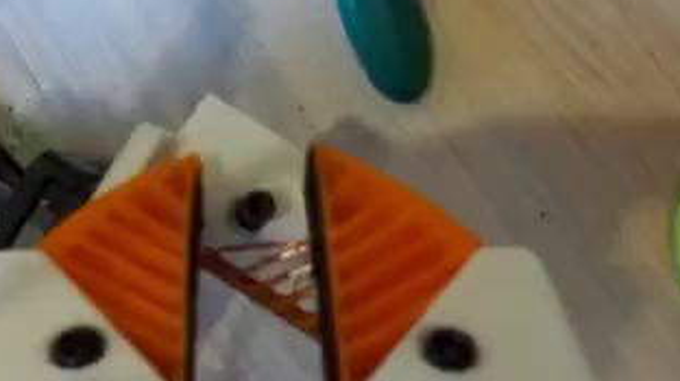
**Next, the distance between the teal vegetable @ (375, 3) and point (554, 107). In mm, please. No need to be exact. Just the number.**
91

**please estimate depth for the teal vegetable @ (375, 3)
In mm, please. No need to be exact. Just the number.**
338

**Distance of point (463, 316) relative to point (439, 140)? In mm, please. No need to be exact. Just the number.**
220

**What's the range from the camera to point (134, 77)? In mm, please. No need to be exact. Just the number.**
391

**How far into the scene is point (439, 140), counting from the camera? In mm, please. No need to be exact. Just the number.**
368

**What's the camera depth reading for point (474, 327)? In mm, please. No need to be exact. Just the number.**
152

